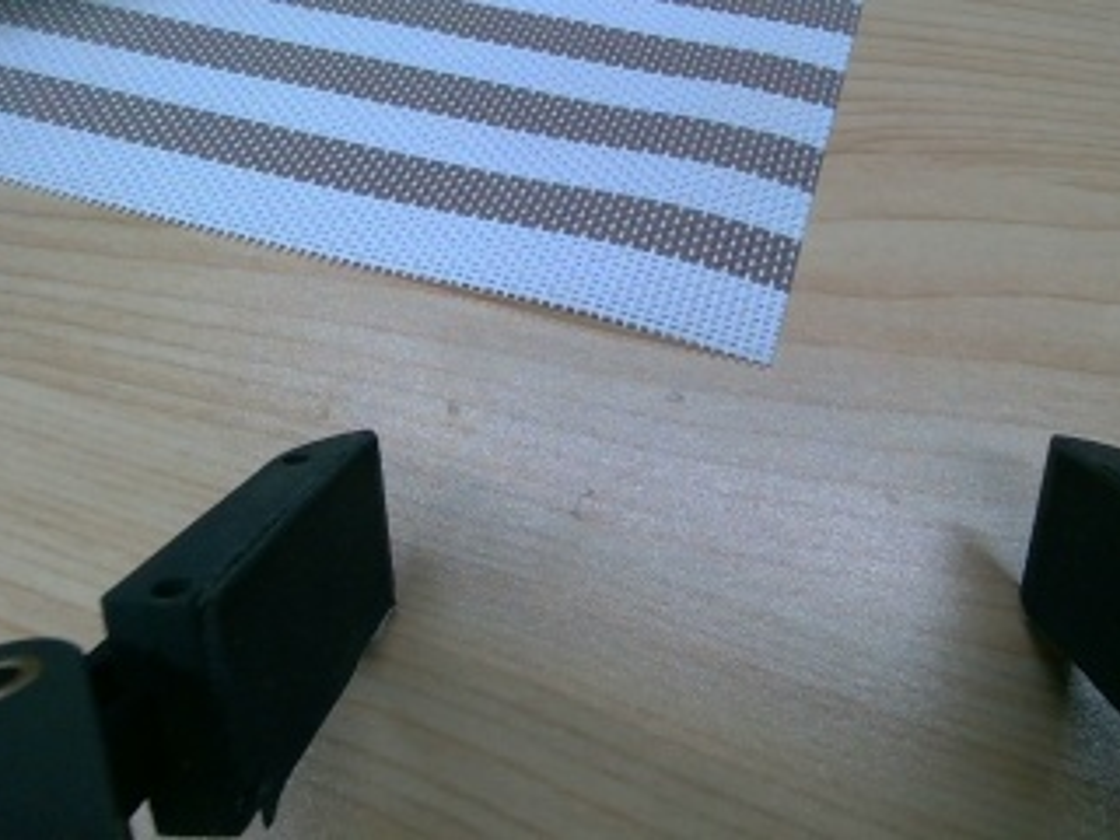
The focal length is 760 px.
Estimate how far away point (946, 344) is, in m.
0.119
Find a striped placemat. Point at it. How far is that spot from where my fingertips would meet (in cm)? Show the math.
Where the fingertips would meet: at (699, 464), depth: about 11.2 cm
Striped placemat: at (551, 152), depth: about 13.8 cm
Ahead = object depth - fingertip depth = 13.8 - 11.2 = 2.6 cm
Right of the fingertips: about -2.5 cm
Down from the fingertips: about -5.5 cm
Total distance = sqrt(ahead^2 + right^2 + down^2) = sqrt(2.6^2 + (-2.5)^2 + (-5.5)^2) = 6.6 cm
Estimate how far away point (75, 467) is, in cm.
10.9
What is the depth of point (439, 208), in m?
0.132
